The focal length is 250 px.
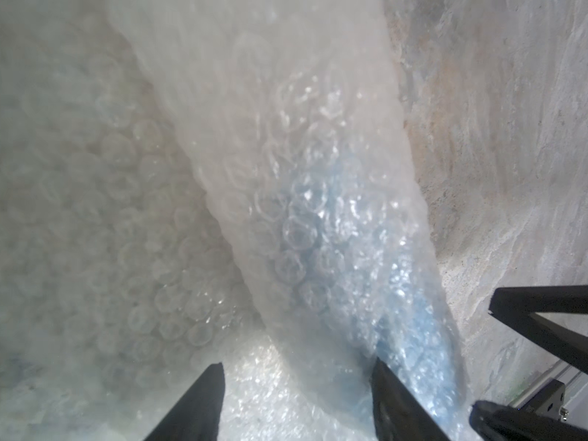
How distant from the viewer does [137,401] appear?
0.310 feet

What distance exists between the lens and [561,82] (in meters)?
0.22

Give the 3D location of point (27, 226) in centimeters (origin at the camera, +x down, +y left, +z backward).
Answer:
(0.2, 8.1, -7.7)

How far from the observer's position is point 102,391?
89 mm

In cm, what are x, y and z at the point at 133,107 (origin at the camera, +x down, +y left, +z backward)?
(-3.6, 5.4, -8.5)

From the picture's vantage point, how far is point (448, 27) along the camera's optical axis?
14.9 cm

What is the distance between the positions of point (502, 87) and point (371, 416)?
0.742ft

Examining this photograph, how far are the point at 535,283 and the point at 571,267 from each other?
9.0 cm

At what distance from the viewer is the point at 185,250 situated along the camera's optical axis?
9.7 centimetres

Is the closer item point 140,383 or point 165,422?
point 165,422

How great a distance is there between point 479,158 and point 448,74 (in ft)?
0.21

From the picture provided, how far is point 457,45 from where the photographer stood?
0.15 meters

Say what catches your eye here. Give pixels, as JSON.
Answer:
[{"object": "bubble wrap", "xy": [298, 228]}]

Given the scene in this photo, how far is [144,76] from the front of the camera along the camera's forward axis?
0.09 meters

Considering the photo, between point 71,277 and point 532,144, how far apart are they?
0.32 metres

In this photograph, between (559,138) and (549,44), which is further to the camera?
(559,138)

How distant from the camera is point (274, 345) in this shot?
0.12 metres

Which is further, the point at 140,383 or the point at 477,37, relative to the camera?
the point at 477,37
